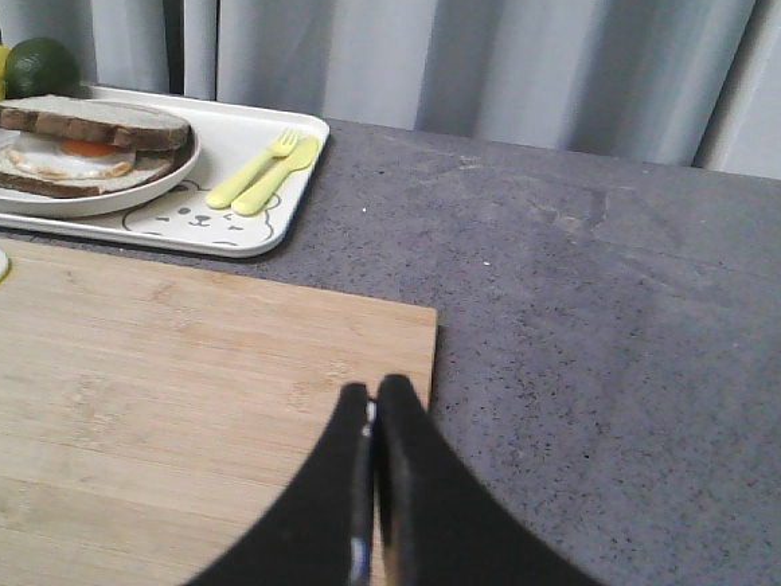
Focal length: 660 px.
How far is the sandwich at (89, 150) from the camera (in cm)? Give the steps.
True size: about 13.3 cm
Opposite edges: (13, 141), (181, 161)
Apparent size = sqrt((181 - 13)^2 + (161 - 141)^2) = 169 px
Depth = focal length * true size / apparent size = 660 * 13.3 / 169 = 51.9 cm
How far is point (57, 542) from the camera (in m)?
0.276
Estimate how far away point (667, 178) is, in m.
0.670
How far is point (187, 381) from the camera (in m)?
0.356
